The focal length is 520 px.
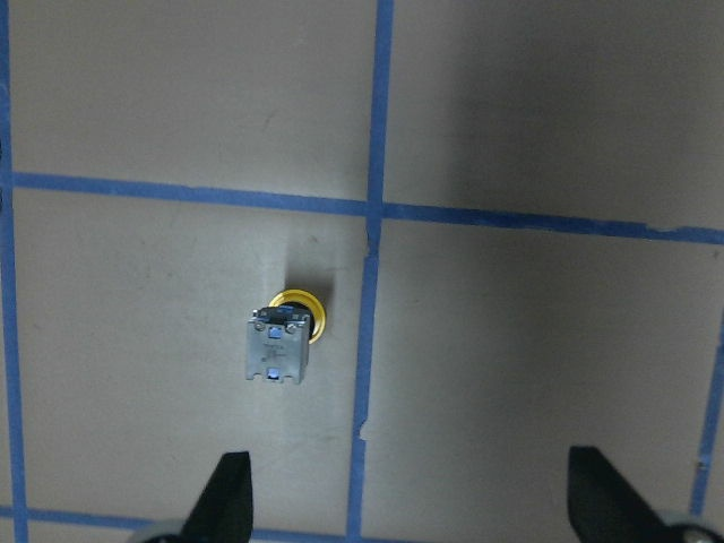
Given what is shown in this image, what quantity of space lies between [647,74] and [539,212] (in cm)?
10.5

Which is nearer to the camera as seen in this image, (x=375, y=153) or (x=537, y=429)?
(x=375, y=153)

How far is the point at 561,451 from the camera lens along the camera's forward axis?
0.366 m

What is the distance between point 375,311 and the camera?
0.351 metres

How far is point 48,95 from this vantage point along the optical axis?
330mm

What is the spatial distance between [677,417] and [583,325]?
0.096 m

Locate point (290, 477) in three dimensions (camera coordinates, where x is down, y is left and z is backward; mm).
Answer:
(145, 53, -372)

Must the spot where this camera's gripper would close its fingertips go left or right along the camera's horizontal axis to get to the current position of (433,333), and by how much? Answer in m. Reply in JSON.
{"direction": "right", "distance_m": 0.034}

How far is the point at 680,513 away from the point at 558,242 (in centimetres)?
21.8

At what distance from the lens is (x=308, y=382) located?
360mm

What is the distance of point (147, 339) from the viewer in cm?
35.6

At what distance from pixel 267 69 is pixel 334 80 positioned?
42 mm

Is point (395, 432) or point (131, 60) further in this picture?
point (395, 432)

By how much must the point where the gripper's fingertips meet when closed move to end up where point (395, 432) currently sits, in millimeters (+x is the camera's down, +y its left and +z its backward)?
(53, -9, -205)

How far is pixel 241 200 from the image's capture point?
1.115ft

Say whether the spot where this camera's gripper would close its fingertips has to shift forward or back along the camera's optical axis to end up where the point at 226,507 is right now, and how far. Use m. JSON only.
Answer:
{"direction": "back", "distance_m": 0.039}

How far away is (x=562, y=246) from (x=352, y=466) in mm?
209

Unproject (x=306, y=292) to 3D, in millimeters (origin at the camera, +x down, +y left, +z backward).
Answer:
(12, 39, -347)

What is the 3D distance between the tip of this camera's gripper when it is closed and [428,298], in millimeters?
196

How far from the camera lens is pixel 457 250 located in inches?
13.52

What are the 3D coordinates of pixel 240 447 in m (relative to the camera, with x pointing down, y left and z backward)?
(0.122, 0.088, -0.369)

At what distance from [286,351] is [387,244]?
0.340 ft

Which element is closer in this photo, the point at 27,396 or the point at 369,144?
the point at 369,144

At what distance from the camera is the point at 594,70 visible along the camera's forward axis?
1.060 feet

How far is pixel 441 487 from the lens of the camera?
14.65 inches
